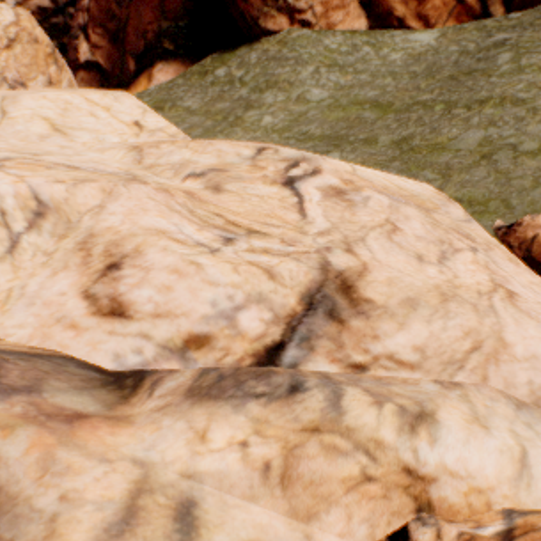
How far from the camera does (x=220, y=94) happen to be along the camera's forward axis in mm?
28719

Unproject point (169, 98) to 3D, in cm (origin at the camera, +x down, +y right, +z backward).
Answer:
(-875, -489, -3012)

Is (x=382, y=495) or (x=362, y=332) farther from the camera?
(x=362, y=332)

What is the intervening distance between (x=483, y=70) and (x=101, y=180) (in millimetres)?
17800

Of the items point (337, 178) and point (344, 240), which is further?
point (337, 178)

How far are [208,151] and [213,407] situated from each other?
8390mm

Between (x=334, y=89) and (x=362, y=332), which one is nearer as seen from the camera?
(x=362, y=332)

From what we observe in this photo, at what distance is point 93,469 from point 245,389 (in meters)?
1.70

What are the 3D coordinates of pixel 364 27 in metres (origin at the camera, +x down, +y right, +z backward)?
(-13.09, 5.21, -30.28)

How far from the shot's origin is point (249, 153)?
13.3m

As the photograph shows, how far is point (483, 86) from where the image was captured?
20.6m

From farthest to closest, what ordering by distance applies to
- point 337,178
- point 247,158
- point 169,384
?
point 247,158 → point 337,178 → point 169,384

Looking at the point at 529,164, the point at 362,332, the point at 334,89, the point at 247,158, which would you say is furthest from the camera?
the point at 334,89

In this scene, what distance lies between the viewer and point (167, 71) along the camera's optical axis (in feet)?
121

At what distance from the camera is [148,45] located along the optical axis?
37258mm

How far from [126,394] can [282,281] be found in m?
2.90

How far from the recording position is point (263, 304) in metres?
8.58

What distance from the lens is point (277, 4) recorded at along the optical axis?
3098cm

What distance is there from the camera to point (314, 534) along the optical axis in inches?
218

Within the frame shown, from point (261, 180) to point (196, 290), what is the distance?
4.28 meters

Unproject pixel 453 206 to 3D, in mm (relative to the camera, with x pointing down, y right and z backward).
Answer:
(-1619, 4668, -13842)

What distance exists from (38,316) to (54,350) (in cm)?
58

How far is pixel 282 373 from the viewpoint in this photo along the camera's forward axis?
253 inches
